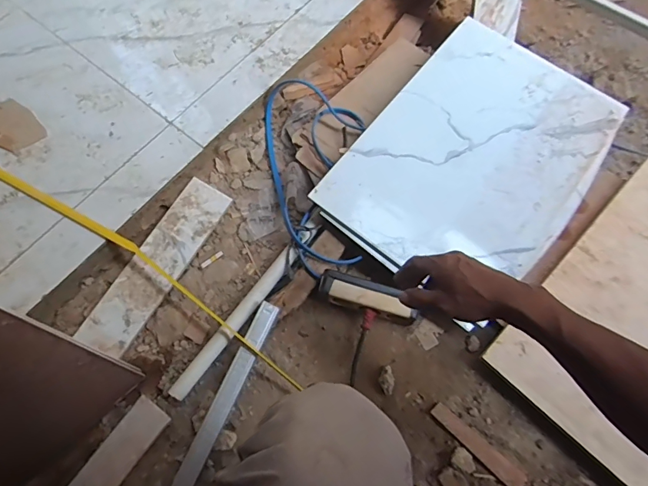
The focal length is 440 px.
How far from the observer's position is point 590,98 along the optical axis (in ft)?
2.66

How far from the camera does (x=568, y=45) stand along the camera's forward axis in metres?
1.07

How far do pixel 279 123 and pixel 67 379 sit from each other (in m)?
0.57

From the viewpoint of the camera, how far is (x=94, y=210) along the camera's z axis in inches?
28.89

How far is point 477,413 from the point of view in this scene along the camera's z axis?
67.5 cm

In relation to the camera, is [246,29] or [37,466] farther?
[246,29]

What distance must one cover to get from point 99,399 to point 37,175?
0.41 meters

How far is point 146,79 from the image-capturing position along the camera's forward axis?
840 millimetres

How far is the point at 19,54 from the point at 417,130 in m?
0.83

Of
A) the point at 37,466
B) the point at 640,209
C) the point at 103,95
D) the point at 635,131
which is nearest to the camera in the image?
the point at 37,466

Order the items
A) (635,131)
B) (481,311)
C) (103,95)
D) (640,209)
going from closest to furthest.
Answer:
1. (481,311)
2. (640,209)
3. (103,95)
4. (635,131)

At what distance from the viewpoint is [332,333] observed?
720mm

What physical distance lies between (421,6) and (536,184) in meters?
0.55

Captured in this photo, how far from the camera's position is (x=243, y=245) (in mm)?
790

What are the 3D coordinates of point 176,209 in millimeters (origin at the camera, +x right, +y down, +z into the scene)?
(-267, -61, 783)

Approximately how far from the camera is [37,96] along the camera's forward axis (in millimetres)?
828

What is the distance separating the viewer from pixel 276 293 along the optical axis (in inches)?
28.62

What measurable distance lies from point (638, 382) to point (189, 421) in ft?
1.89

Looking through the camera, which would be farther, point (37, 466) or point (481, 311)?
point (37, 466)

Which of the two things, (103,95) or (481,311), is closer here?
(481,311)

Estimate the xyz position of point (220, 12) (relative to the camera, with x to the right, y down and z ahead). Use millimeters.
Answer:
(-222, -493, 909)

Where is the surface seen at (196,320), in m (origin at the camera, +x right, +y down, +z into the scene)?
(-0.216, 0.130, 0.741)

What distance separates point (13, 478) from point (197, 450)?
260mm
